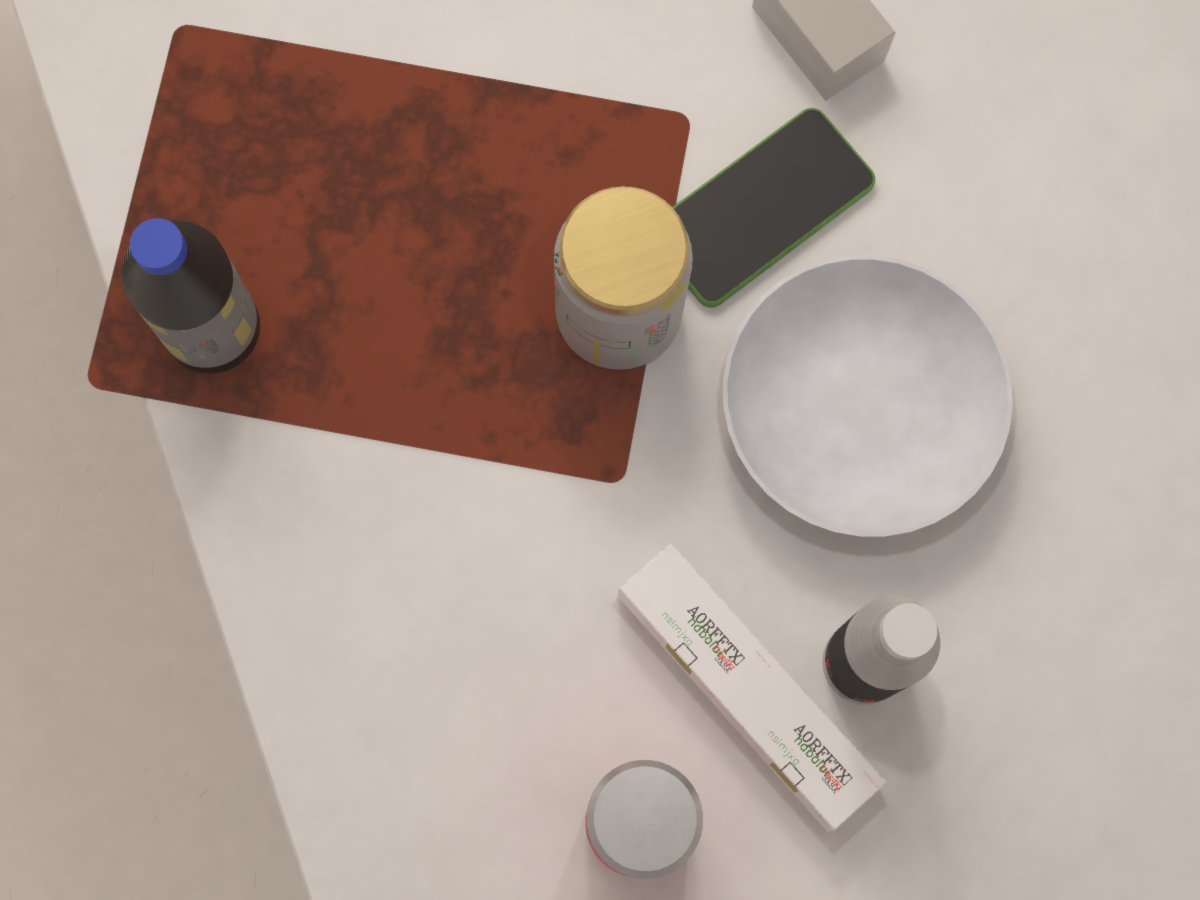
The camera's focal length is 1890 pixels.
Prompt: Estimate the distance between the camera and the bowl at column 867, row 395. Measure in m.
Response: ~1.24m.

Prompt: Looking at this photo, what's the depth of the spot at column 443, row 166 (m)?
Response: ~1.28m.

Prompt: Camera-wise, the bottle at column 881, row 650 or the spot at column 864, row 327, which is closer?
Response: The bottle at column 881, row 650.

